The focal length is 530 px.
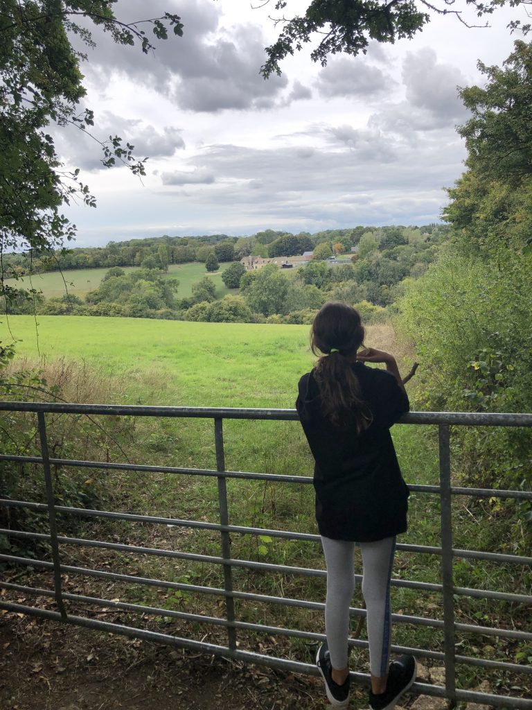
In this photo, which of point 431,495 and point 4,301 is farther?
point 431,495

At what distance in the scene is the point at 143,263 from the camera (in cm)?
1838

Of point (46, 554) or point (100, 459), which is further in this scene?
point (100, 459)

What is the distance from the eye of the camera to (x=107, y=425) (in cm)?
784

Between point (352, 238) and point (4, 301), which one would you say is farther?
point (352, 238)

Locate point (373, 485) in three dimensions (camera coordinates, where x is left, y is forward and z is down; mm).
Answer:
(-403, 1968, 485)

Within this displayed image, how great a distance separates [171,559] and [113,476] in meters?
2.20

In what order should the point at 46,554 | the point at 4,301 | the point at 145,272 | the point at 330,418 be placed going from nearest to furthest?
1. the point at 330,418
2. the point at 46,554
3. the point at 4,301
4. the point at 145,272

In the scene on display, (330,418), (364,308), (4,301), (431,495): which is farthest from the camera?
(364,308)

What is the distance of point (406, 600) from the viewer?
400cm

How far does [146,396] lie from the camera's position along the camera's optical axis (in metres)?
13.7

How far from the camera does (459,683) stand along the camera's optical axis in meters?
2.88

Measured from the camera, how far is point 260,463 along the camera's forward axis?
8.00 m

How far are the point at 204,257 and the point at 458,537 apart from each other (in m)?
16.5

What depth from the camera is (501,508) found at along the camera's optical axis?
16.7 ft

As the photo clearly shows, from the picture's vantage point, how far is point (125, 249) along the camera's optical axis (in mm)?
15414

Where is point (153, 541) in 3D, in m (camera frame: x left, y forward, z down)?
(1.12, 5.23, 1.85)

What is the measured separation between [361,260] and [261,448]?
1295 cm

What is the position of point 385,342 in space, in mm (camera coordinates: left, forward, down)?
(-3175, 13992, -322)

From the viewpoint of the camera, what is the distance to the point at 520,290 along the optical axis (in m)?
6.57

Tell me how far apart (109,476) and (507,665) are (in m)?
5.29

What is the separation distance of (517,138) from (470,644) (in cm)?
1443

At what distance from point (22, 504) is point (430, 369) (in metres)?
7.36
